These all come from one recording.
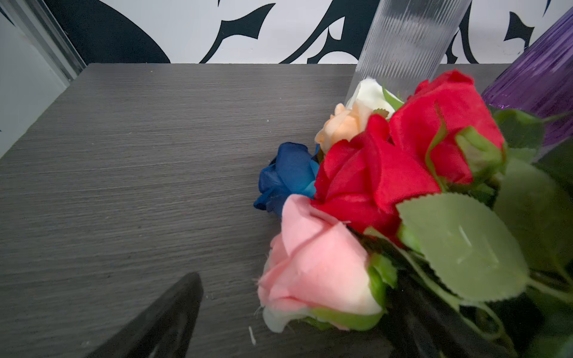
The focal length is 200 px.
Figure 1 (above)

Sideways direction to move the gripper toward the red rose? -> right
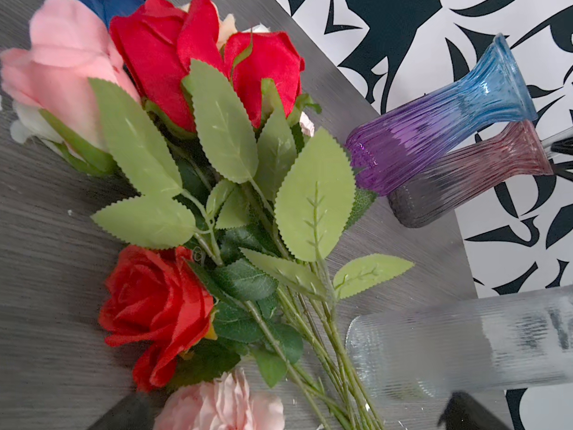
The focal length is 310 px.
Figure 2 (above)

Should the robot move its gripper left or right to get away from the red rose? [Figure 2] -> right
